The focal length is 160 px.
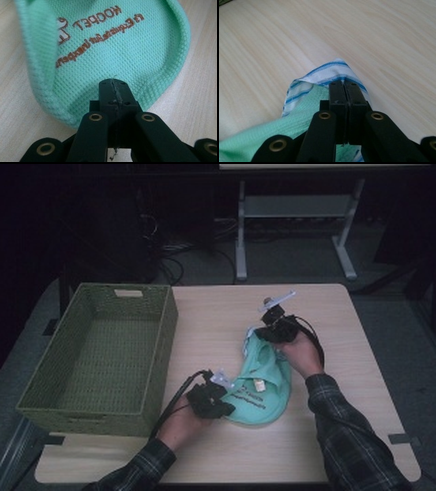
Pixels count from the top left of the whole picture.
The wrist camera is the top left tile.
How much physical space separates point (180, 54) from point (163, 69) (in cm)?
2.1

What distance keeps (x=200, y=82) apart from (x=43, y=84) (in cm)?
12.2

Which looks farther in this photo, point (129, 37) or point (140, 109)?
point (129, 37)

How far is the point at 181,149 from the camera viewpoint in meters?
0.053

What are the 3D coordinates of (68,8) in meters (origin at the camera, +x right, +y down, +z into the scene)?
(-0.030, -0.053, 0.112)

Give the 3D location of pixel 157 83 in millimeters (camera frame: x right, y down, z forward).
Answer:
(37, 2, 123)

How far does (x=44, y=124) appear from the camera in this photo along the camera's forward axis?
10.0 cm

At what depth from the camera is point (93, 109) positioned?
7.9cm

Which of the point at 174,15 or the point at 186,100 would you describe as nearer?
the point at 186,100

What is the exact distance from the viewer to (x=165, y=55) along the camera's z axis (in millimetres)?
134

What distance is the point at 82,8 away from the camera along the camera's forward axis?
0.126m

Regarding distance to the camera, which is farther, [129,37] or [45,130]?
[129,37]

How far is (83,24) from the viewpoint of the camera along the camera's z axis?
0.411 feet

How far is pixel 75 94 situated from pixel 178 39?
0.339 feet

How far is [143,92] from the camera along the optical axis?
11.3cm

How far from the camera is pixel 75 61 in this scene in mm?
101

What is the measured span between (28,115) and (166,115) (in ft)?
0.322
